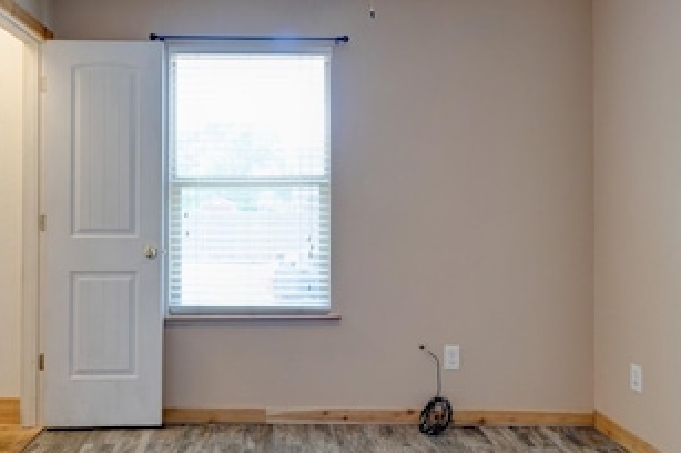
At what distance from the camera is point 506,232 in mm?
3555

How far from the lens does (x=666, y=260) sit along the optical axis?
9.97 ft

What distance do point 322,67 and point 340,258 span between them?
1.09 meters

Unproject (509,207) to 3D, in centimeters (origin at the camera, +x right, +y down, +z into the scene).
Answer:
(93, -12, 355)

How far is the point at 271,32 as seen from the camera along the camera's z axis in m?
3.31

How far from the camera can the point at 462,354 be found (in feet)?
11.7

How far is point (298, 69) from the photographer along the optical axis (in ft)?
11.1

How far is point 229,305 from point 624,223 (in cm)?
216

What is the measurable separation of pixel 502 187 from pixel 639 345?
3.39 ft

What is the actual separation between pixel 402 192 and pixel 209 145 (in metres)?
1.13

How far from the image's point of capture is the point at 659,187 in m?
3.06

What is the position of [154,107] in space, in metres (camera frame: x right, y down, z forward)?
(-1.03, -0.65, 3.14)

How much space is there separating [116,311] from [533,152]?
2500 millimetres

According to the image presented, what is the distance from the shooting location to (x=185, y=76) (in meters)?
3.30

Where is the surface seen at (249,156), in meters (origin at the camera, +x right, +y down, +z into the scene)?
(-0.53, -0.41, 3.37)

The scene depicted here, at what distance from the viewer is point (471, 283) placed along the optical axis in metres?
3.54

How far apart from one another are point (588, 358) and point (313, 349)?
1.55m

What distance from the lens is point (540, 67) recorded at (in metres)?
3.53

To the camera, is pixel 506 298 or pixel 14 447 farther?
pixel 506 298

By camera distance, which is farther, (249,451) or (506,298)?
(506,298)
